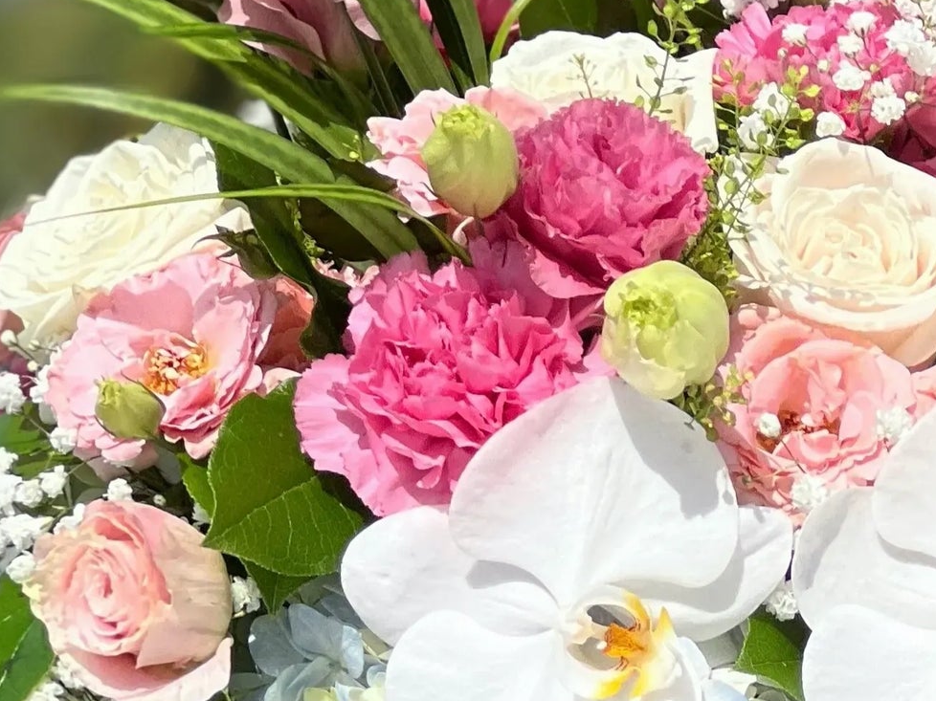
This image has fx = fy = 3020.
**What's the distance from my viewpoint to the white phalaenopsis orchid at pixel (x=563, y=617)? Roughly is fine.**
The white phalaenopsis orchid at pixel (x=563, y=617) sits about 69 cm away.

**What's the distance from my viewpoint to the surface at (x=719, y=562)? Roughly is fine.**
The surface at (x=719, y=562) sits about 69 cm away.

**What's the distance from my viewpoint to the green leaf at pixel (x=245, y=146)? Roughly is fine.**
The green leaf at pixel (x=245, y=146) sits about 69 cm away.

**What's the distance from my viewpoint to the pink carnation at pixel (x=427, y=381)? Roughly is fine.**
The pink carnation at pixel (x=427, y=381) sits about 68 cm away.

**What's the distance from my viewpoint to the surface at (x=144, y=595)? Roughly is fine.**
The surface at (x=144, y=595) sits about 69 cm away.

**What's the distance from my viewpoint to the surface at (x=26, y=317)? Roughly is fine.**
The surface at (x=26, y=317) sits about 76 cm away.

